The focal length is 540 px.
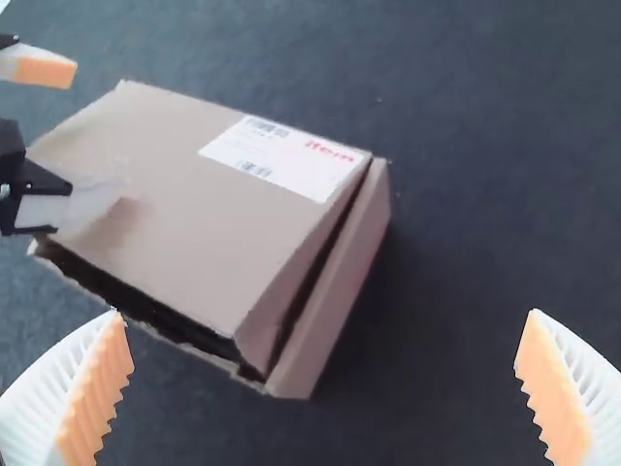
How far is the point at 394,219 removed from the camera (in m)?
0.34

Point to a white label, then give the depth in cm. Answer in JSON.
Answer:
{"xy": [285, 158], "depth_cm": 25.8}

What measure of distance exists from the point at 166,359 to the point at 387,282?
153 millimetres

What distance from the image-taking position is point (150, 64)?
1.384 feet

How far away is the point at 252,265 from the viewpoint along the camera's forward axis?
219 mm

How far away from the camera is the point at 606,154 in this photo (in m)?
0.34

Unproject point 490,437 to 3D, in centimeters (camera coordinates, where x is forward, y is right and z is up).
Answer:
(29.0, 10.5, -11.7)

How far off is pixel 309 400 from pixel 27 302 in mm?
238

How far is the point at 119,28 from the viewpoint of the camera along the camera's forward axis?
0.45m

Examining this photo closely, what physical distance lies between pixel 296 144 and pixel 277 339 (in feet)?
0.32

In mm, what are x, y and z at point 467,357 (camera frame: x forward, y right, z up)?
(309, 91, -69)

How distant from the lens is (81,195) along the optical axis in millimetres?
228

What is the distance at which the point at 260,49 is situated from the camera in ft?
1.34

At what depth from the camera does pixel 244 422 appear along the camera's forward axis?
31.7 cm

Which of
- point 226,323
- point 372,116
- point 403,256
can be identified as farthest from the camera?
point 372,116

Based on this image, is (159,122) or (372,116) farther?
(372,116)

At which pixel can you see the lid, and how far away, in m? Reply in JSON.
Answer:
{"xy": [184, 232], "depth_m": 0.232}

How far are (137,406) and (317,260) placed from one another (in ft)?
0.59

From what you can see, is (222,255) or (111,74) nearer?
(222,255)
